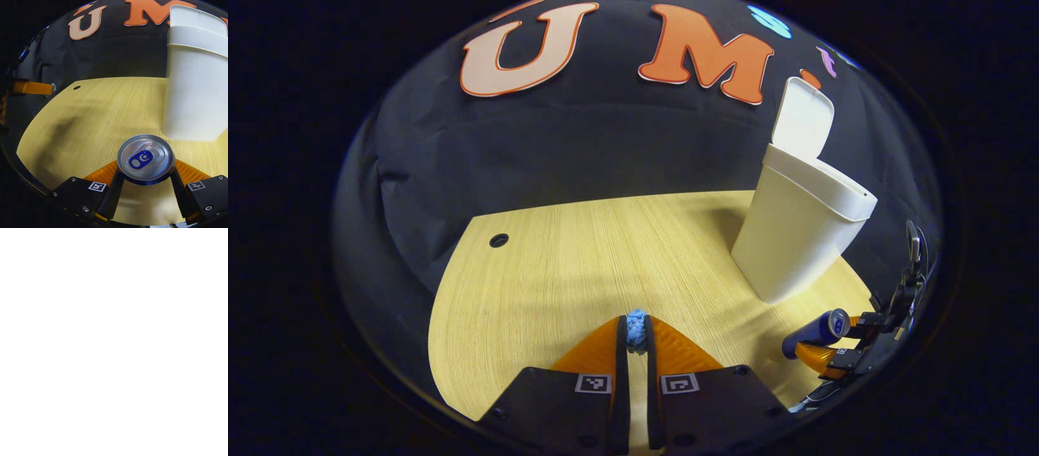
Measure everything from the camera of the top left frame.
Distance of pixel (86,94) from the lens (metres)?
Depth: 0.51 metres.
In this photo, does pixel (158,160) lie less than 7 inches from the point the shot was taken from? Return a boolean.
true
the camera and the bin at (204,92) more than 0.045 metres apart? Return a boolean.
true
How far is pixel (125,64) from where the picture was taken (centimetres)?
Looks like 51 centimetres.
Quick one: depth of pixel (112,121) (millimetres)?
That's 319 millimetres.
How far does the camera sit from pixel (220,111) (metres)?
Somewhere near 0.11 metres.
